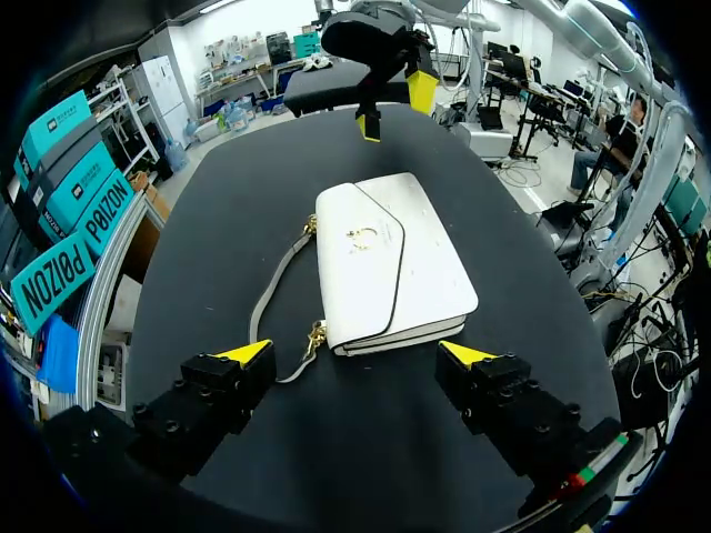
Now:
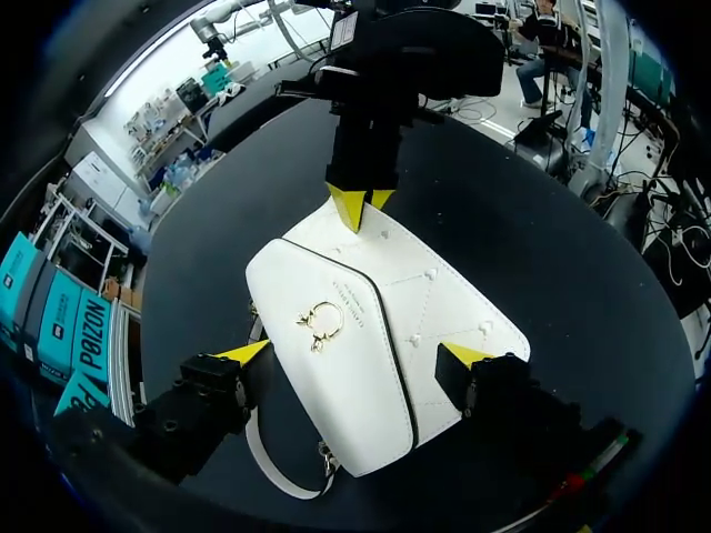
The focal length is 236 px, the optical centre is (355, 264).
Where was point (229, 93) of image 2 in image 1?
[316, 64]
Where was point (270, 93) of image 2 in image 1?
[353, 83]
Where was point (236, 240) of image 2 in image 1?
[291, 184]
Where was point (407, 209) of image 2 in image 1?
hidden
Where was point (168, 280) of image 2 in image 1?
[212, 192]
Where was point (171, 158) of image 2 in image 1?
[234, 95]
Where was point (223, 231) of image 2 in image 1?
[281, 174]
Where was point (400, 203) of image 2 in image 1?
hidden
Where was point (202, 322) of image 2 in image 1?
[237, 231]
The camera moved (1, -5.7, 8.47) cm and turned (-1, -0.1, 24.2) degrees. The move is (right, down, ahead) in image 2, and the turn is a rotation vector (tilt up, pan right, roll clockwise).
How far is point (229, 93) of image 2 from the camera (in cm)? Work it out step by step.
In image 1: (316, 64)
Lens distortion: too large to triangulate
Depth ≈ 128.1 cm
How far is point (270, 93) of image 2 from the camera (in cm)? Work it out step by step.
In image 1: (353, 83)
Lens distortion: too large to triangulate
Depth ≈ 79.1 cm
